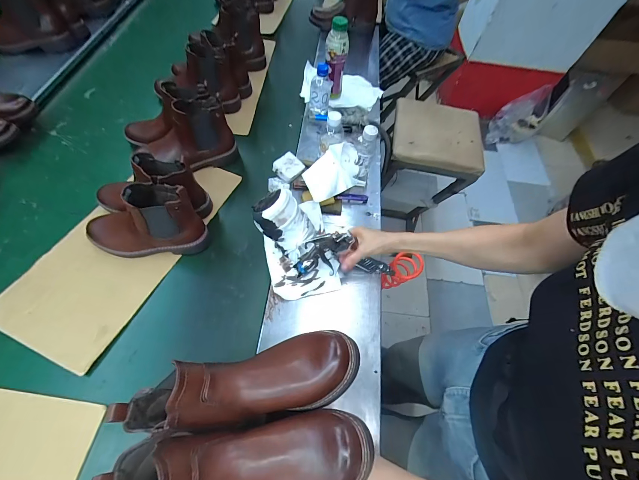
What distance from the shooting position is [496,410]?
0.32 metres

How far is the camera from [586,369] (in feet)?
0.65

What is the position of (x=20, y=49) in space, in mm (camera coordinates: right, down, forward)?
(-990, -628, 921)

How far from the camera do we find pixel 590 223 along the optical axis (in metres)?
0.28

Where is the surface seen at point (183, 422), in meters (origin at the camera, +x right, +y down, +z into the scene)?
(-0.143, 0.191, 0.292)

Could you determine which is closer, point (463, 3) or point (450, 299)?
point (450, 299)

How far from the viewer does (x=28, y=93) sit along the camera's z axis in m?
1.00

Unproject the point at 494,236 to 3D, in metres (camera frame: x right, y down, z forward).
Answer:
(0.271, -0.005, 0.433)

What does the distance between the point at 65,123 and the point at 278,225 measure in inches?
30.29

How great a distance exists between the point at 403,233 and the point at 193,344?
455 millimetres

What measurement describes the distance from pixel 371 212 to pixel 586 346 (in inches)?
20.07

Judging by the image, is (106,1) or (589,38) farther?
(589,38)

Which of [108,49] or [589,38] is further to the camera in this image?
[589,38]

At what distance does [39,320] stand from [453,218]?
1898mm

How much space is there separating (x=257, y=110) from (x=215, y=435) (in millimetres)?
905

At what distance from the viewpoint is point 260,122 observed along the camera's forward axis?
0.88 m

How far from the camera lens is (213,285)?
1.918ft

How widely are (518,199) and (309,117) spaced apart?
189.0cm

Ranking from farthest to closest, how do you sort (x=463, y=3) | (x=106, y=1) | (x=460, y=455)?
(x=463, y=3)
(x=106, y=1)
(x=460, y=455)

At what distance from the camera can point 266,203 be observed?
0.53 meters

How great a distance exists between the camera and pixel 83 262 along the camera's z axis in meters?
0.58

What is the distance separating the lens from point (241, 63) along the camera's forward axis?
0.89 meters

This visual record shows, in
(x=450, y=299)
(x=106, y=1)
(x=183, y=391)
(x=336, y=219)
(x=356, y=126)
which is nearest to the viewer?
(x=183, y=391)
